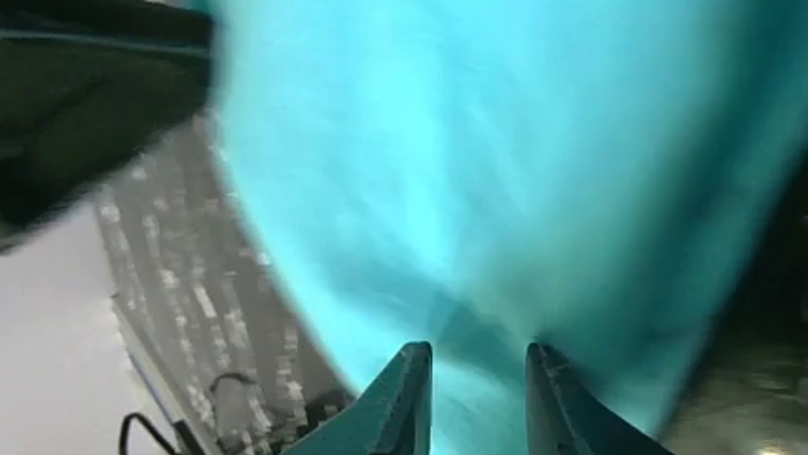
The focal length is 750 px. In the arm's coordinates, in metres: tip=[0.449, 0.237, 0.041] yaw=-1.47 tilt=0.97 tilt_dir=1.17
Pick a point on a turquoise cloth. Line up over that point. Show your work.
Turquoise cloth: at (543, 35)
Spot straight below the gripper: (476, 356)
Error right in the picture ≈ 0.010 m
Error up in the picture ≈ 0.063 m
Picture right, in the arm's axes = (cos(yaw), sin(yaw)) = (cos(-1.47), sin(-1.47)) = (0.101, -0.995)
Picture up, in the arm's axes = (-sin(yaw), cos(yaw)) = (0.995, 0.101)
Move = error right × picture right + error up × picture up = 0.010 × (0.101, -0.995) + 0.063 × (0.995, 0.101) = (0.064, -0.004) m
New position = tip + move = (0.449, 0.237) + (0.064, -0.004) = (0.513, 0.233) m
Distance to move = √(0.064² + (-0.004)²) = 0.064 m
Lined up before the move (within 0.02 m)? 0.064 ≥ 0.02, so no
